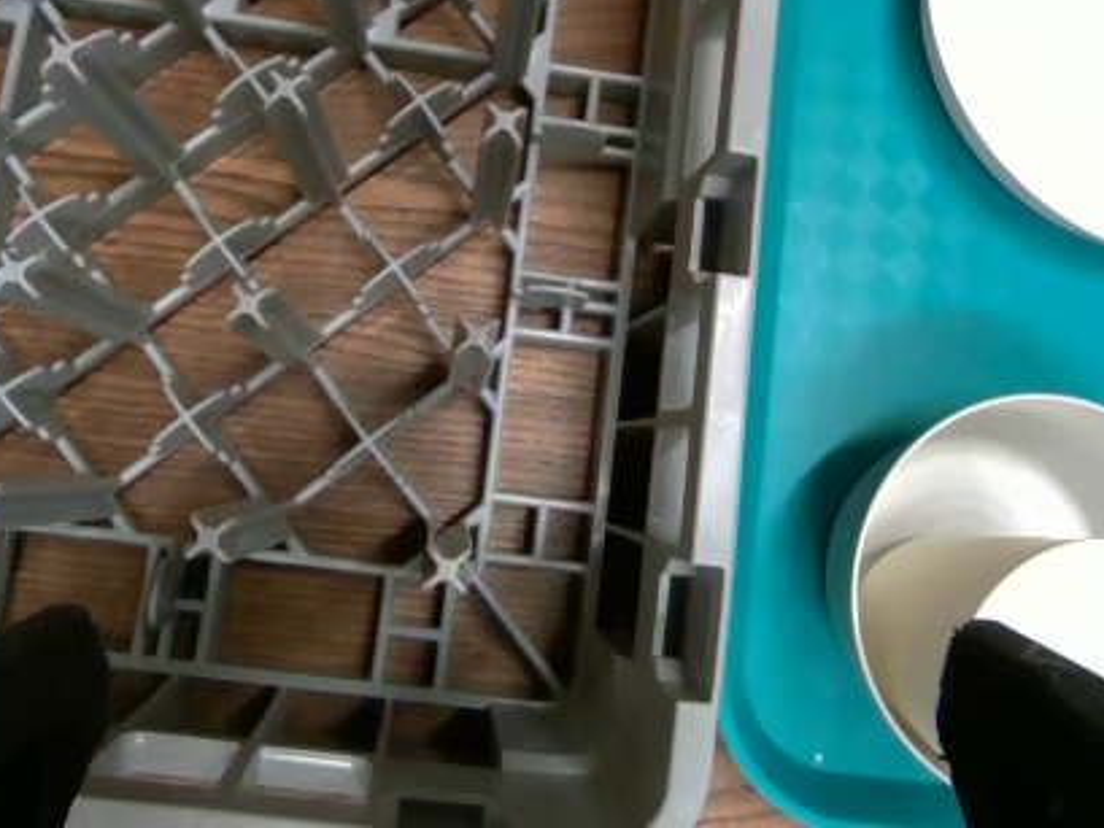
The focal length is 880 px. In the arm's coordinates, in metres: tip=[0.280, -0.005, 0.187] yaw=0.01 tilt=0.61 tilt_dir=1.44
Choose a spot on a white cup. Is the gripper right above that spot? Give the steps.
White cup: pixel (1097, 597)
Going straight down, the gripper lands at: (465, 538)
Gap right in the image ≈ 0.149 m
Gap up in the image ≈ -0.008 m
Image right, in the arm's axes = (cos(yaw), sin(yaw)) = (cos(0.01), sin(0.01)) = (1.000, 0.010)
Image up, in the arm's axes = (-sin(yaw), cos(yaw)) = (-0.010, 1.000)
Move = gap right × image right + gap up × image up = 0.149 × (1.000, 0.010) + (-0.008) × (-0.010, 1.000) = (0.149, -0.007) m
Target = tip + move = (0.280, -0.005) + (0.149, -0.007) = (0.429, -0.012) m
Distance to move = √(0.149² + (-0.007)²) = 0.149 m
Lined up (within 0.02 m)? 0.149 ≥ 0.02, so no
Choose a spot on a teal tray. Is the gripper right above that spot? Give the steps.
Teal tray: pixel (940, 303)
Going straight down, the gripper lands at: (465, 538)
Gap right in the image ≈ 0.167 m
Gap up in the image ≈ 0.081 m
Image right, in the arm's axes = (cos(yaw), sin(yaw)) = (cos(0.01), sin(0.01)) = (1.000, 0.010)
Image up, in the arm's axes = (-sin(yaw), cos(yaw)) = (-0.010, 1.000)
Move = gap right × image right + gap up × image up = 0.167 × (1.000, 0.010) + 0.081 × (-0.010, 1.000) = (0.166, 0.083) m
Target = tip + move = (0.280, -0.005) + (0.166, 0.083) = (0.446, 0.078) m
Distance to move = √(0.166² + 0.083²) = 0.186 m
Lined up (within 0.02 m)? 0.186 ≥ 0.02, so no
